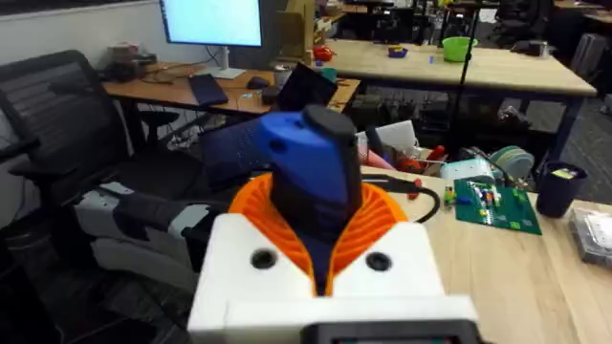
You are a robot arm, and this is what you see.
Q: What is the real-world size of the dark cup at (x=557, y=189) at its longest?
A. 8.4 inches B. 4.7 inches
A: B. 4.7 inches
